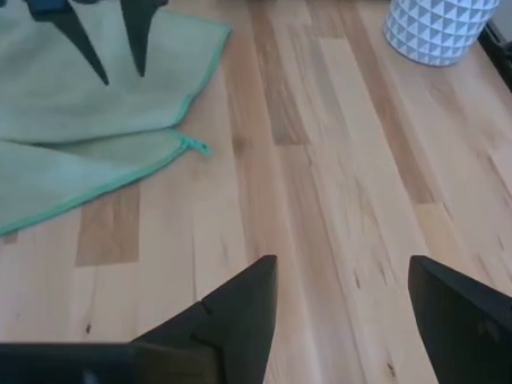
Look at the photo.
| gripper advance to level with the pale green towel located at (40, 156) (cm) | 22.5 |
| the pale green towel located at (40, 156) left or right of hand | left |
